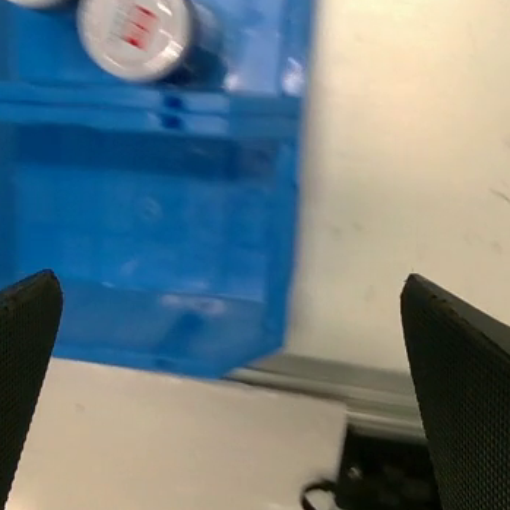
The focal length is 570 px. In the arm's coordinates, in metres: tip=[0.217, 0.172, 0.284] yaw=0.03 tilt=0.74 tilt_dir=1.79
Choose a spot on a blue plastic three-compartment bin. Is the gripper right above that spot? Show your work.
Blue plastic three-compartment bin: at (154, 192)
Going straight down, the gripper lands at: (301, 193)
Error right in the picture ≈ -0.114 m
Error up in the picture ≈ -0.007 m
Picture right, in the arm's axes = (cos(yaw), sin(yaw)) = (cos(0.03), sin(0.03)) = (1.000, 0.030)
Picture up, in the arm's axes = (-sin(yaw), cos(yaw)) = (-0.030, 1.000)
Move = error right · picture right + error up · picture up = -0.114 · (1.000, 0.030) + (-0.007) · (-0.030, 1.000) = (-0.114, -0.010) m
Goal = tip + move = (0.217, 0.172) + (-0.114, -0.010) = (0.103, 0.162) m
Distance to move = √((-0.114)² + (-0.010)²) = 0.114 m
Lined up (within 0.02 m)? 0.114 ≥ 0.02, so no
